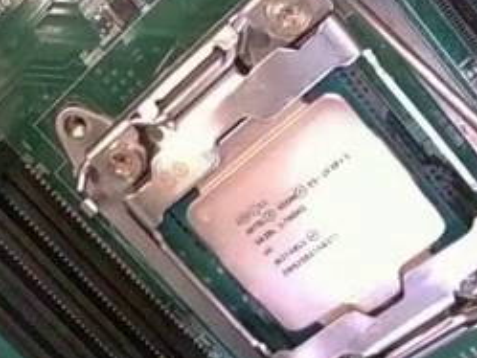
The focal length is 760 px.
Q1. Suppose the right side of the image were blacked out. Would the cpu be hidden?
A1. Yes.

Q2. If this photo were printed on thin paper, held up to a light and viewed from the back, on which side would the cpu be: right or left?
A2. Left.

